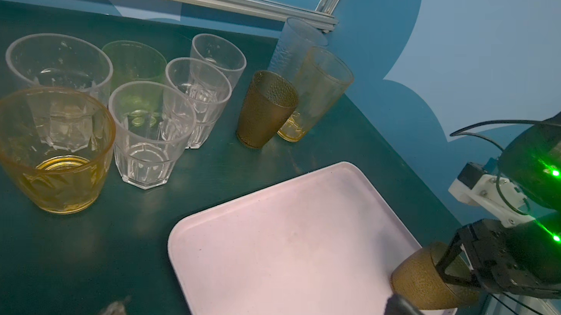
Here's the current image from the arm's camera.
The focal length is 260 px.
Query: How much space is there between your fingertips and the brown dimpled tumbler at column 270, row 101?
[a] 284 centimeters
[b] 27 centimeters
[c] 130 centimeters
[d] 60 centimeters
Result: b
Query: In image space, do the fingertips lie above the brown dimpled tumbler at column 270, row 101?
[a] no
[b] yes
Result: a
